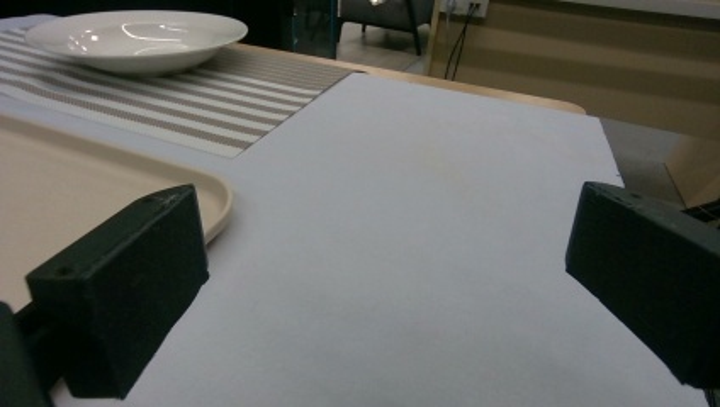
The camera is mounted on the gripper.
Is point (559, 377) set back farther from the camera than point (600, 217)?
=> yes
Is point (598, 65) set back farther from the camera than point (693, 365)?
=> yes
Is point (298, 290) set back farther from the camera than point (678, 321)?
=> yes
